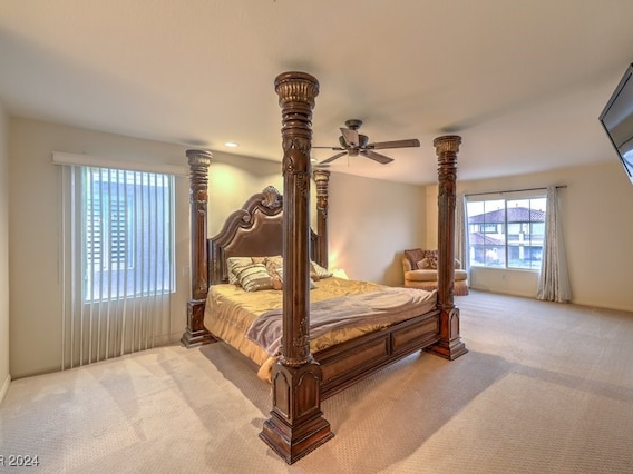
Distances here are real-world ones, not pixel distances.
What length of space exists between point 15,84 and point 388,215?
551cm

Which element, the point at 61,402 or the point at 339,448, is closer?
the point at 339,448

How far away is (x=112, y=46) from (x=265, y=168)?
2.72 metres

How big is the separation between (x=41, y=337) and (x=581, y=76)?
490cm

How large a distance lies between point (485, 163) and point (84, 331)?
18.4ft

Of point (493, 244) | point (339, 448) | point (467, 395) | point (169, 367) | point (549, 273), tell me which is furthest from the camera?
point (493, 244)

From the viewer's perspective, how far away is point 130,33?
1636mm

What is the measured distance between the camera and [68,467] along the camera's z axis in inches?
69.8

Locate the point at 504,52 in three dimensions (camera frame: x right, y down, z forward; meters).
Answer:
(1.10, -1.08, 1.70)

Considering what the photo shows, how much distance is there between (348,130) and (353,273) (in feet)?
11.7

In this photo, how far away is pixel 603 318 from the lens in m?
4.18

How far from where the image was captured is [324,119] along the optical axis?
2.80 m

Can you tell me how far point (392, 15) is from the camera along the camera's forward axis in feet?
4.69

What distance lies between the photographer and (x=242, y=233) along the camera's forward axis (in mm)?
4056

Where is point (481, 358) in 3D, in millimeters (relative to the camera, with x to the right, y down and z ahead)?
(1722, 1264, 3027)

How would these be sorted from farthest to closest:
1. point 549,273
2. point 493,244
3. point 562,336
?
point 493,244 > point 549,273 > point 562,336

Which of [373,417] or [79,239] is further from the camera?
[79,239]

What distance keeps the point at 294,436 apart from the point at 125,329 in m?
2.48

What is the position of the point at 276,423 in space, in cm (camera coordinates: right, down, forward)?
(-24, 118, 193)

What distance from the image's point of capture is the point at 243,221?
4.08m

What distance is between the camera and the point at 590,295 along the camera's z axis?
493cm

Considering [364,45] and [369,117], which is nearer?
[364,45]

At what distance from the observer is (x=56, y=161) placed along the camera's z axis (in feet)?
9.74
